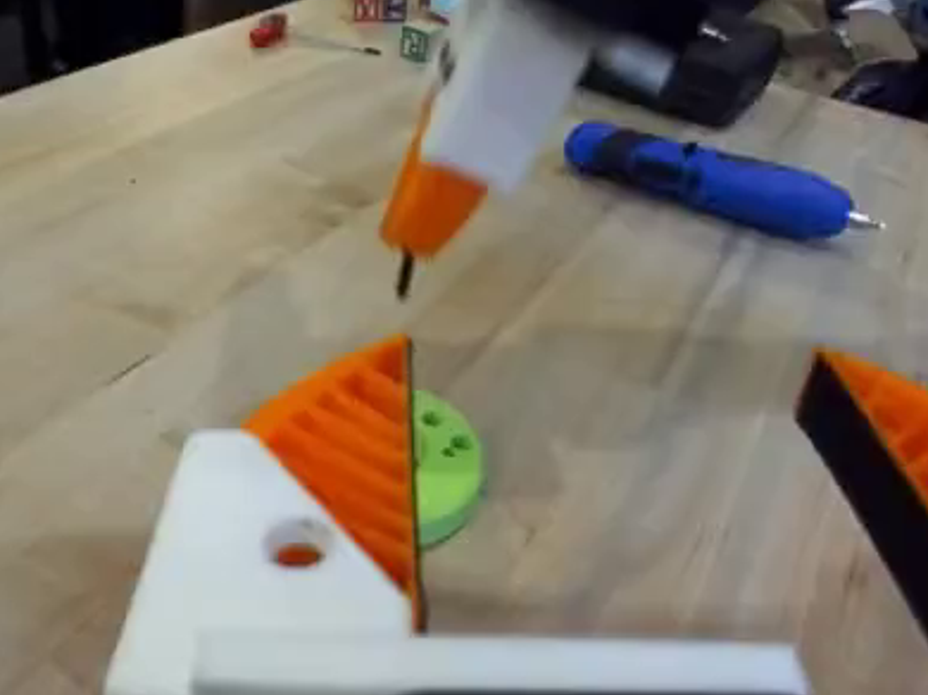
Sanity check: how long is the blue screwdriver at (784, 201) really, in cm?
24.6 centimeters.

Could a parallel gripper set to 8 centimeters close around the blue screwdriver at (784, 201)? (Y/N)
Y.

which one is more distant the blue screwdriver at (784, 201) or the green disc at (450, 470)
The blue screwdriver.

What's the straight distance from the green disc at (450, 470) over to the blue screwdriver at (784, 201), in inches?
14.5 inches.

